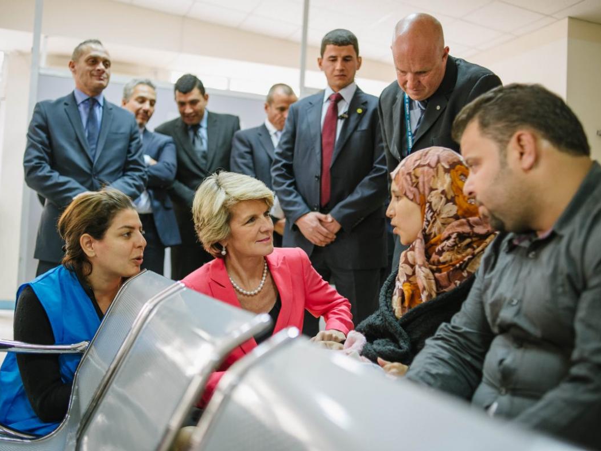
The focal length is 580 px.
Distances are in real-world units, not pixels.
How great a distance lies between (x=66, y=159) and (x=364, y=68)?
11.6 feet

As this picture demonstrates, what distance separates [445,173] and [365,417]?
1.09m

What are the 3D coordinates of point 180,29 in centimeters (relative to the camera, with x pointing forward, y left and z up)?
(747, 156, 255)

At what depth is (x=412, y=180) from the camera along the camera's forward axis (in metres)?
1.66

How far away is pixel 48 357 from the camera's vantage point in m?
1.67

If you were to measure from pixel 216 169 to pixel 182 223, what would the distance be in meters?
0.39

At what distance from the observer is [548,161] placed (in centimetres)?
103

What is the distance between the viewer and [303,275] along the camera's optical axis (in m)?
2.13

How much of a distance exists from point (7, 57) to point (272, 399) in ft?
23.0

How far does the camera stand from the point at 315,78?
8.22 m

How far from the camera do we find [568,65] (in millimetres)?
3692

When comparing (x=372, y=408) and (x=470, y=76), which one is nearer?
(x=372, y=408)

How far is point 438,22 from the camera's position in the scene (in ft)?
7.69

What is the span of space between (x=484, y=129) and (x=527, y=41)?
4366 mm

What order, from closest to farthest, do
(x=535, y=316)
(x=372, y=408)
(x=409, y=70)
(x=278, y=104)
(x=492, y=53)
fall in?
(x=372, y=408)
(x=535, y=316)
(x=409, y=70)
(x=278, y=104)
(x=492, y=53)

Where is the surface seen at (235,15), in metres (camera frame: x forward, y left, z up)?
(7.36, 0.84, 2.68)

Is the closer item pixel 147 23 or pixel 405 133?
pixel 405 133

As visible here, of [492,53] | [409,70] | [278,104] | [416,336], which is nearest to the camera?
[416,336]

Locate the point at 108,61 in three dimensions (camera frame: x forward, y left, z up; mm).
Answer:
(3295, 1103, 941)

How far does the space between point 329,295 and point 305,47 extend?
2873 mm

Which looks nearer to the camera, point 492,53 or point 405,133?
point 405,133

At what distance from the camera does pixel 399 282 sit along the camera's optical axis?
1.66 metres

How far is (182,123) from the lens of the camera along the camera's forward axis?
3.69m
